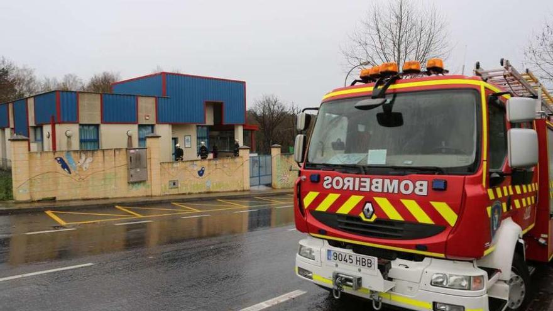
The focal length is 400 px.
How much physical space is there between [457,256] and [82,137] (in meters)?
22.9

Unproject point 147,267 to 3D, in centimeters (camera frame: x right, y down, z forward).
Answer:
(-206, 180, 640)

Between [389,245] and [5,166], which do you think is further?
[5,166]

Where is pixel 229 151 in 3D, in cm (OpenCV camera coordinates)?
(-371, -30, 3178)

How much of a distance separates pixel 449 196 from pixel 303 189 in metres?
1.62

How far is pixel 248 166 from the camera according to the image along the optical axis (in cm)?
2156

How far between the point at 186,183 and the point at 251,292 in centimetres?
1378

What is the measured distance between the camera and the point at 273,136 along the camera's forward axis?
2281 inches

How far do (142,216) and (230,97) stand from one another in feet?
64.2

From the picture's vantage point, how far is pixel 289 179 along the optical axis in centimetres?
2459

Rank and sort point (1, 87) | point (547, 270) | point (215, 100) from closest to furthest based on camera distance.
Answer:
point (547, 270)
point (215, 100)
point (1, 87)

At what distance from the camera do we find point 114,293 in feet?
17.1

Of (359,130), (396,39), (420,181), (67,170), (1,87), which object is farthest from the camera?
(1,87)

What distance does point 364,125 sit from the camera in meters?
4.39

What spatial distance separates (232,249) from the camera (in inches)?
304

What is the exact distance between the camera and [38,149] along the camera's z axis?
77.7ft

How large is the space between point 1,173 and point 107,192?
10398mm

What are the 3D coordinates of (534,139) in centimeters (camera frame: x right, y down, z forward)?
(238, -15, 370)

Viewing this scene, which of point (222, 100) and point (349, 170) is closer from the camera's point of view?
point (349, 170)

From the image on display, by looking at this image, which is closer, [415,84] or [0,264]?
[415,84]

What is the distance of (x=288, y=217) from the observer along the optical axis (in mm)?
12477

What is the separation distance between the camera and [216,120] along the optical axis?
3114 cm

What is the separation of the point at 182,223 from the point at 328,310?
6.92m
